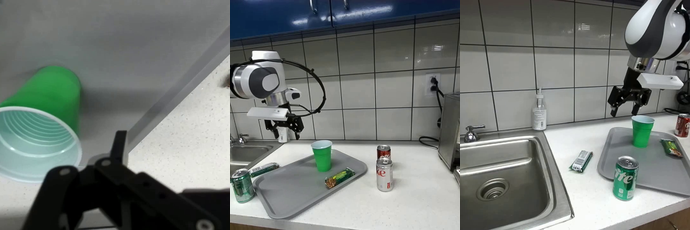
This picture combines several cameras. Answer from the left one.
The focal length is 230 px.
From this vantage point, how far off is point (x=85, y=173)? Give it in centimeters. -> 12 centimeters
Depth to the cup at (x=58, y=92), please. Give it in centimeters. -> 24 centimeters
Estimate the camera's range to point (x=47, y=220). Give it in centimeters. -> 8 centimeters
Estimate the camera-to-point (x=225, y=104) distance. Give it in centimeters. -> 33 centimeters
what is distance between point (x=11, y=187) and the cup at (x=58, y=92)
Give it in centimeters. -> 28 centimeters
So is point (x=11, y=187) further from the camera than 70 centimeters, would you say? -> no
